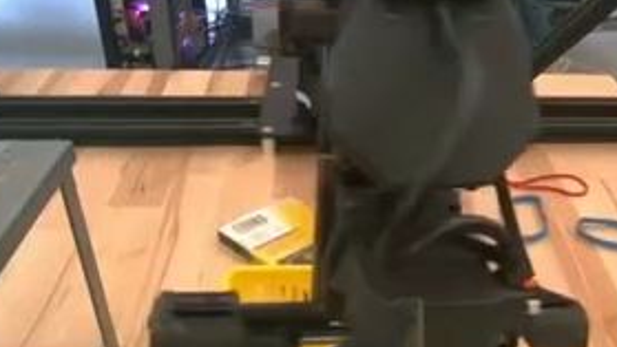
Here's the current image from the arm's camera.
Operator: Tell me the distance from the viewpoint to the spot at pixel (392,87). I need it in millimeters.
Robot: 207 millimeters.
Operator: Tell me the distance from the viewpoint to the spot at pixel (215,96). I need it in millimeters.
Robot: 780 millimeters.
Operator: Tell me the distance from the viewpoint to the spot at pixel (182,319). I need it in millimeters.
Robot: 273 millimeters.
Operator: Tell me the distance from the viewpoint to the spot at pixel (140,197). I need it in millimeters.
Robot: 651 millimeters.
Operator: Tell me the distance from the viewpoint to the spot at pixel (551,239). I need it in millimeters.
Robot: 562 millimeters.
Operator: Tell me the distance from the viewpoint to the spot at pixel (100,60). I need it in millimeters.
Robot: 3060 millimeters.
